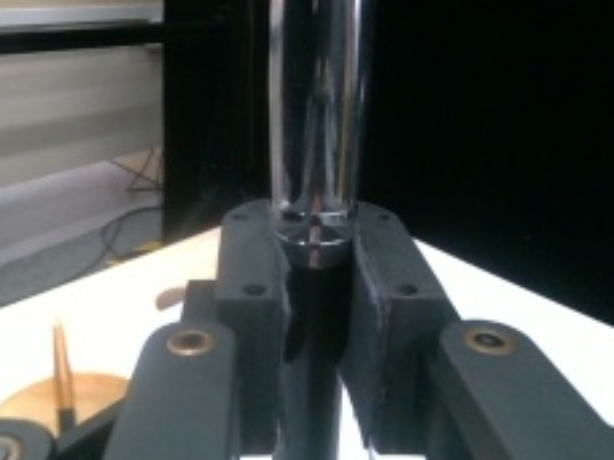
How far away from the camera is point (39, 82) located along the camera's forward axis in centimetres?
145.8

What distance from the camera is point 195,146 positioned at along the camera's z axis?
1.474 metres

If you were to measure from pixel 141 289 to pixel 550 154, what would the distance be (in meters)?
0.902

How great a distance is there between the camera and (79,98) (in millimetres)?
1582

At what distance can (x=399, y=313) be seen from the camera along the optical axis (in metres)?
0.068

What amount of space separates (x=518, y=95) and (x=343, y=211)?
117.5 centimetres

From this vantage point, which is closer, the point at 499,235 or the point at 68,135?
the point at 499,235

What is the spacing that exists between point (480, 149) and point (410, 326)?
122.3 cm

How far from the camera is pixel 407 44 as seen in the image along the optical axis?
127.3cm

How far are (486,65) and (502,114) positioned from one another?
101mm

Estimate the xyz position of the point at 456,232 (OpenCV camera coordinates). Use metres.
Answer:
(0.323, 0.005, 1.315)

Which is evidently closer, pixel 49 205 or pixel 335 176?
pixel 335 176

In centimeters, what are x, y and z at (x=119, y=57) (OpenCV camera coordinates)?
(-54.6, -50.2, 164.2)

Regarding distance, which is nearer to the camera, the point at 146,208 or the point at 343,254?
the point at 343,254

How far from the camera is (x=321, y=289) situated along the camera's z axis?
8.3 cm

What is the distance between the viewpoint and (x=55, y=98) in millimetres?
1517

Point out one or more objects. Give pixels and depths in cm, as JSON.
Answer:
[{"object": "chrome sleeve", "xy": [321, 63], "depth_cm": 8.0}, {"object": "thin golden stick", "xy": [60, 364], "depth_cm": 23.9}]

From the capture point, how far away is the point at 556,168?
1.149 metres
